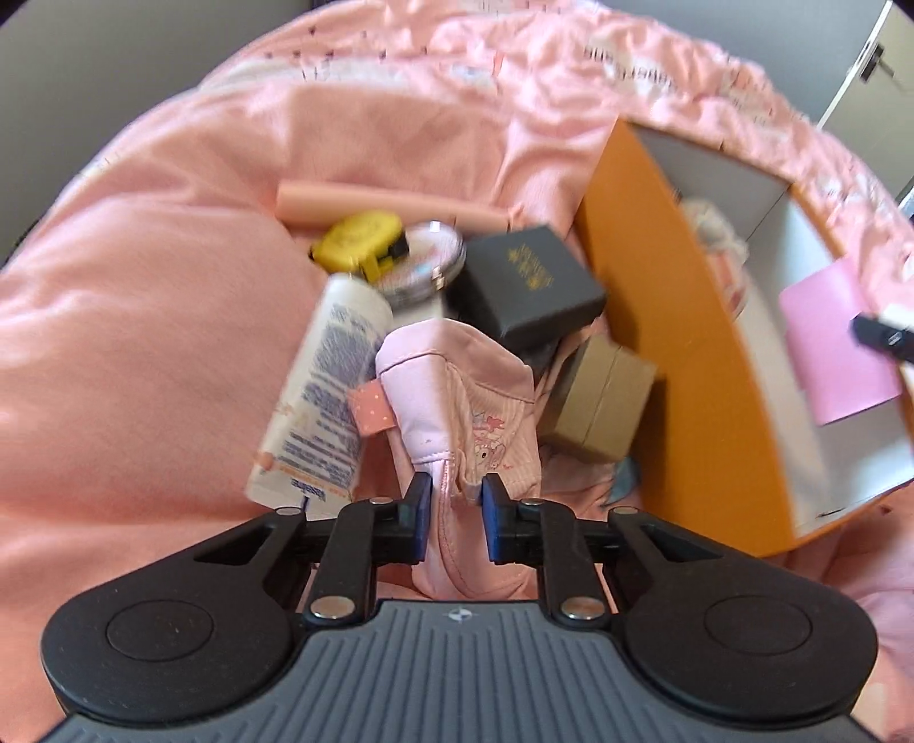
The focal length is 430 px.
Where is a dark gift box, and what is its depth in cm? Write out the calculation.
Position in the image: (528, 285)
Endpoints: (470, 237), (562, 337)
Apparent size = √((562 − 470)² + (337 − 237)²) = 136 px
Physical size ≈ 8.5 cm
Distance from the camera = focal length × physical size / apparent size = 430 × 8.5 / 136 = 26.9 cm
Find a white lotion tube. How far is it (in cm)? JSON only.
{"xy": [322, 389], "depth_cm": 17.5}
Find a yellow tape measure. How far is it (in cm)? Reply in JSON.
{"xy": [359, 243], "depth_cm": 21.9}
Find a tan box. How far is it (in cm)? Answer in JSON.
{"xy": [600, 400], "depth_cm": 21.6}
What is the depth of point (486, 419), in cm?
17.0
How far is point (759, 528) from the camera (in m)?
0.146
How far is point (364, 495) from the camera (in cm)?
18.5
